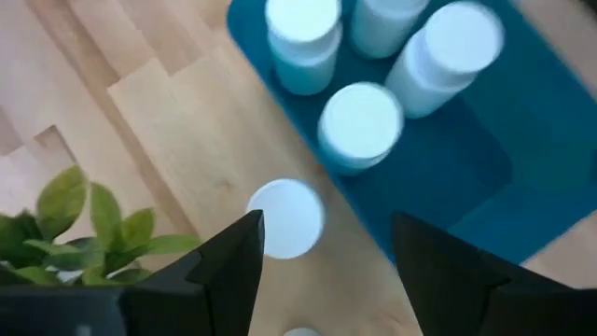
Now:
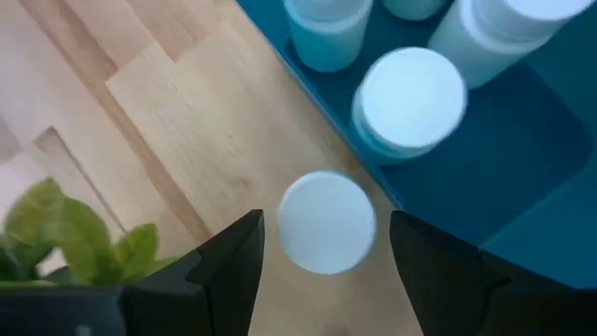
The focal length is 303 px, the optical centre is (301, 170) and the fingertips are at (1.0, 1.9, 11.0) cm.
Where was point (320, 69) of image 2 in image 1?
[297, 92]
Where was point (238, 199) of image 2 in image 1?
[219, 198]
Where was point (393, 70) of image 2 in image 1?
[347, 101]
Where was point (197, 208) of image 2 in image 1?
[182, 204]
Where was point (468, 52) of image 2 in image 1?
[412, 89]
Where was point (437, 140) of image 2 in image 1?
[380, 155]
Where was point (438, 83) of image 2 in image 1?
[380, 113]
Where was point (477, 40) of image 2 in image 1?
[417, 81]
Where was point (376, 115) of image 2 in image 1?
[336, 134]
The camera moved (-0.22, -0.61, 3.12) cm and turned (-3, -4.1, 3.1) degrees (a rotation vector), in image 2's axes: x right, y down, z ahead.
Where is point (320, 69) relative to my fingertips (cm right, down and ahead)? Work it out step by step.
Match in image 1: (297, 92)
Lens distortion: small
With the camera's turn undone = (297, 92) rotated by (3, 4.1, -3.1) degrees = (314, 74)
Shift in x = 314 - 320 = -6 px, too small to triangulate
Estimated depth: about 17.3 cm
Right of the camera = (x - centre x) * depth / focal length = (320 - 301) * 17.3 / 303 = 1.1 cm
Down from the camera = (y - centre y) * depth / focal length = (69 - 170) * 17.3 / 303 = -5.8 cm
Offset = (right, down, depth) - fingertips = (1.1, -5.8, 17.3) - (1.0, 1.9, 11.0) = (0.1, -7.7, 6.3) cm
Between the fingers? no
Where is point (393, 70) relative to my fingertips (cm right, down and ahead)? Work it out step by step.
Match in image 1: (347, 101)
Lens distortion: small
With the camera's turn undone = (347, 101) rotated by (3, 4.1, -3.1) degrees = (366, 80)
Shift in x = 366 - 393 = -27 px
Pixels from centre = 366 - 301 = 65 px
Depth = (focal length * move right - pixels from centre * move ahead) / shift = (303 * (-0.22) - 65 * 3.12) / (-27) = (-66.66 - 202.8) / (-27) = -269.46 / (-27) = 10.0 cm
Right of the camera = (x - centre x) * depth / focal length = (393 - 301) * 10.0 / 303 = 3.0 cm
Down from the camera = (y - centre y) * depth / focal length = (70 - 170) * 10.0 / 303 = -3.3 cm
Offset = (right, down, depth) - fingertips = (3.0, -3.3, 10.0) - (1.0, 1.9, 11.0) = (2.0, -5.2, -1.0) cm
Between the fingers? no
